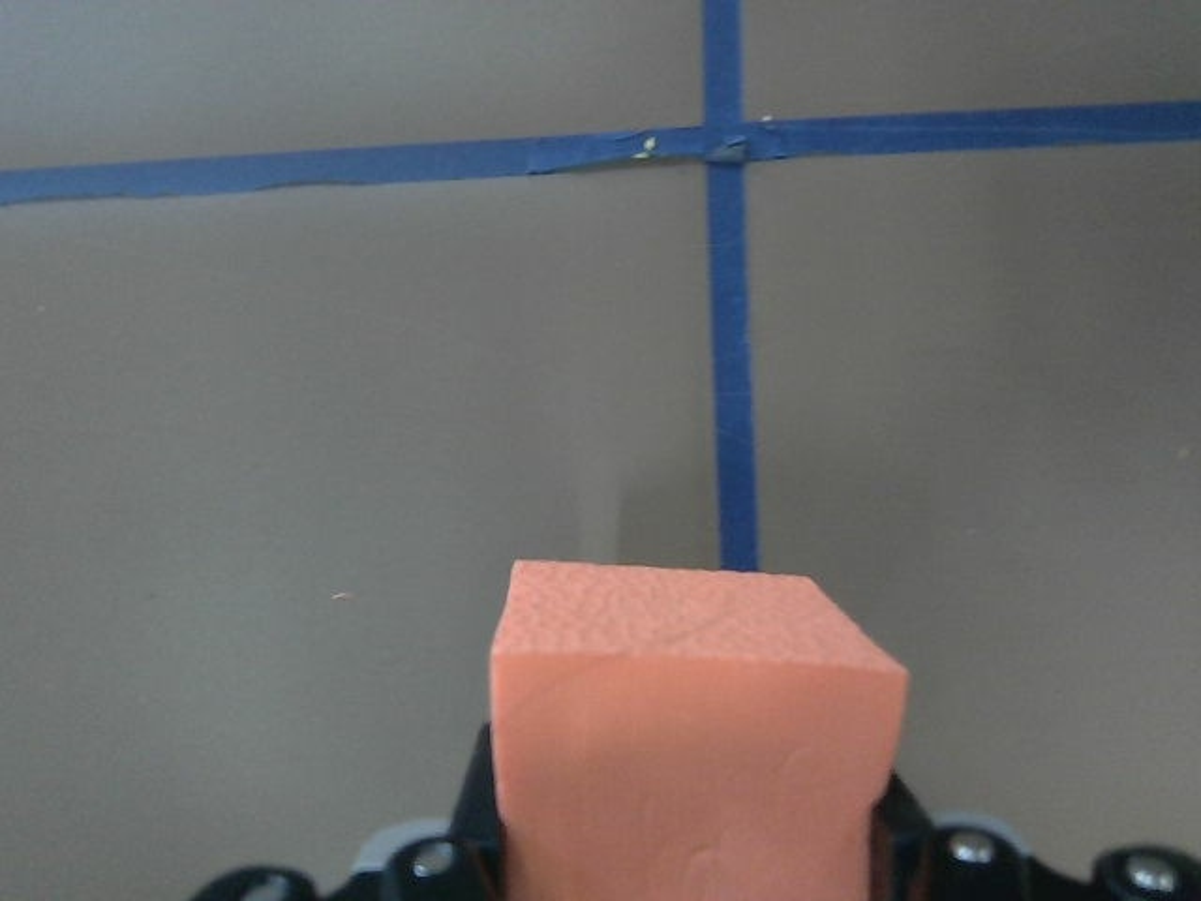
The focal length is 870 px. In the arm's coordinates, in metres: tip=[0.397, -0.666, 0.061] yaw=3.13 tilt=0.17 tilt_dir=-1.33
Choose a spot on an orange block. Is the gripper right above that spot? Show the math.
Orange block: pixel (699, 723)
Going straight down, the gripper lands at: (668, 767)
Error right in the picture ≈ 0.004 m
Error up in the picture ≈ 0.018 m
Picture right, in the arm's axes = (cos(yaw), sin(yaw)) = (cos(3.13), sin(3.13)) = (-1.000, 0.012)
Picture up, in the arm's axes = (-sin(yaw), cos(yaw)) = (-0.012, -1.000)
Move = error right × picture right + error up × picture up = 0.004 × (-1.000, 0.012) + 0.018 × (-0.012, -1.000) = (-0.004, -0.018) m
Target = tip + move = (0.397, -0.666) + (-0.004, -0.018) = (0.393, -0.684) m
Distance to move = √((-0.004)² + (-0.018)²) = 0.018 m
Lined up (within 0.02 m)? 0.018 < 0.02, so yes
